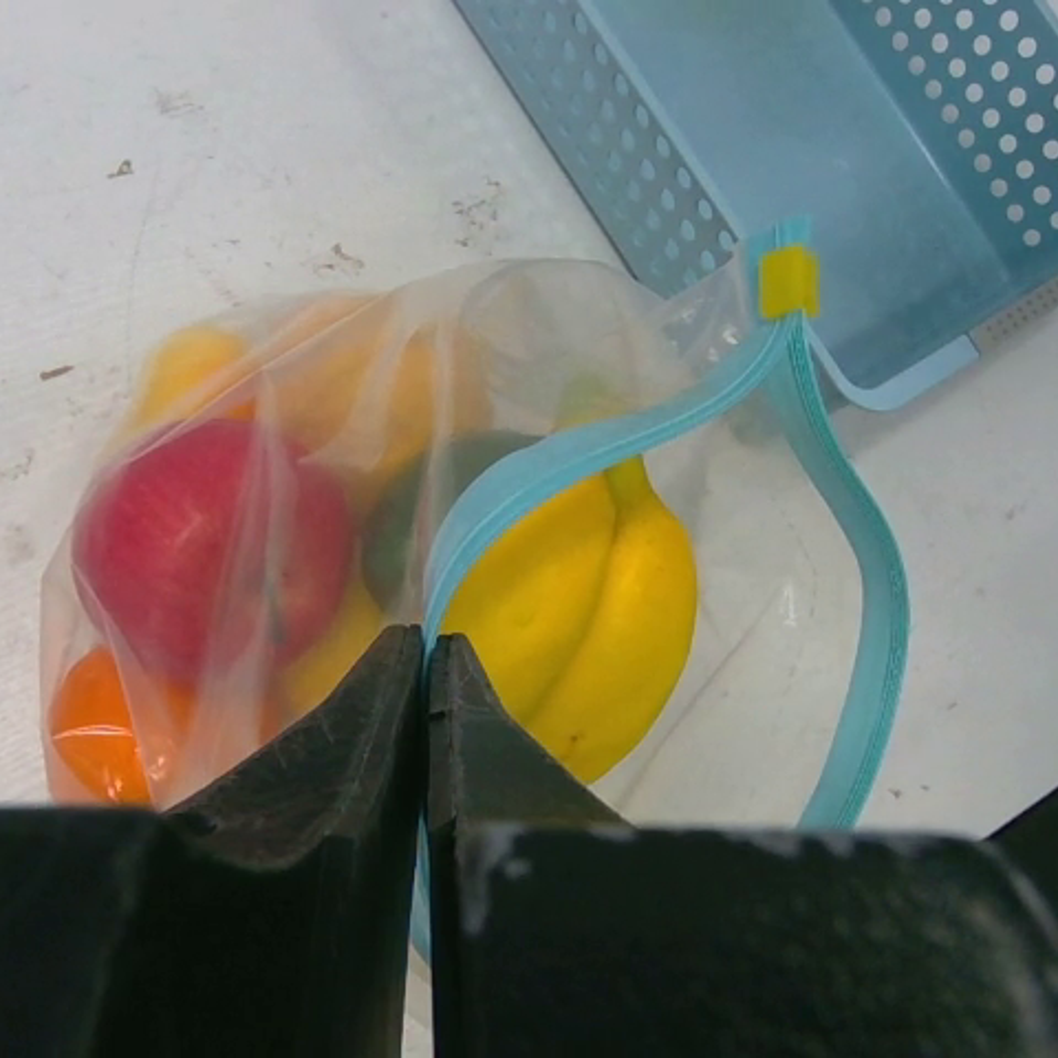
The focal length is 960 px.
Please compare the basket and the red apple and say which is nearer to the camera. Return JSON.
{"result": "red apple"}
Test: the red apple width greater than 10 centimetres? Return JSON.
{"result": false}
